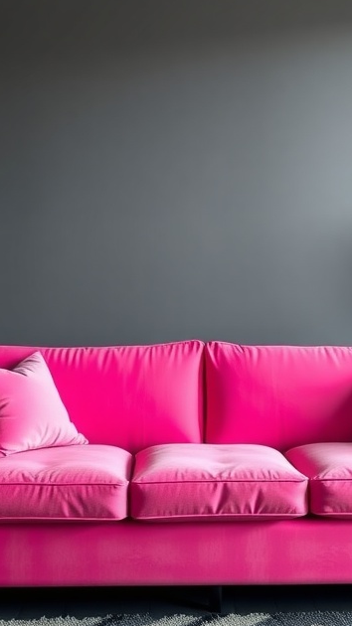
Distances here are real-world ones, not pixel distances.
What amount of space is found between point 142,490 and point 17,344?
1.38 metres

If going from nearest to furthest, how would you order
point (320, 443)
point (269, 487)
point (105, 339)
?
point (269, 487), point (320, 443), point (105, 339)

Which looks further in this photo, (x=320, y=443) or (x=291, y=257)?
(x=291, y=257)

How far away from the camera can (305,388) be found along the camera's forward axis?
127 inches

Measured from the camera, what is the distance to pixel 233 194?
3698mm

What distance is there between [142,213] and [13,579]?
178cm

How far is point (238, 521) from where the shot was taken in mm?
2518

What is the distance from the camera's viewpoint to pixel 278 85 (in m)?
3.71

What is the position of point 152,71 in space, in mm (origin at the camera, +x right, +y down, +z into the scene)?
(-108, -1122, 3703)

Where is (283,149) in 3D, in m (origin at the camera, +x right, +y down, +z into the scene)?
(0.50, -0.76, 3.71)

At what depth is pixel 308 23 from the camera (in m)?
3.71

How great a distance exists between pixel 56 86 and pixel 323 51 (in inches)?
49.4

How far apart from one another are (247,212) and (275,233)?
0.54ft

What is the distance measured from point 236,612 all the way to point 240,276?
5.15 ft

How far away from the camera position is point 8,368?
10.7ft

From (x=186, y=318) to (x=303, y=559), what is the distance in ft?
4.66

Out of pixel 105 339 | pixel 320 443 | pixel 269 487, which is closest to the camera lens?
pixel 269 487

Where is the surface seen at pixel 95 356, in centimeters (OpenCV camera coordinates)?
(-33, 18, 332)

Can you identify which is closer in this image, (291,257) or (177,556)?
(177,556)

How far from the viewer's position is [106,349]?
3.35 metres

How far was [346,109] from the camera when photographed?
12.2ft

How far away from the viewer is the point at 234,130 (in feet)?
12.2
